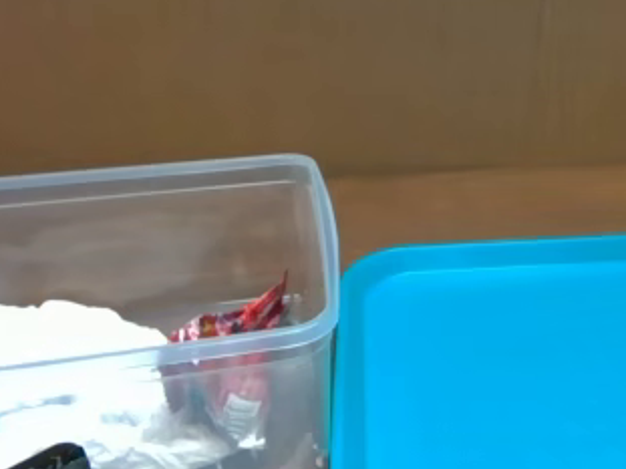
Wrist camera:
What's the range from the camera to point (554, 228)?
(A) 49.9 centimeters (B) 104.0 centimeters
A
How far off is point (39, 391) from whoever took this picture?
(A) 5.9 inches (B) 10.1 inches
B
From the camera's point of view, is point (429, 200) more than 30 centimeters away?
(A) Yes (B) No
A
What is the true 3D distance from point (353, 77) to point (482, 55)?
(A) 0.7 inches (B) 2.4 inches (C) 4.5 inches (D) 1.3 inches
C
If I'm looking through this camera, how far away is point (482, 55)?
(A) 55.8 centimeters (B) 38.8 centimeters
A
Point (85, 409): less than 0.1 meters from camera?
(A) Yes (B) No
B
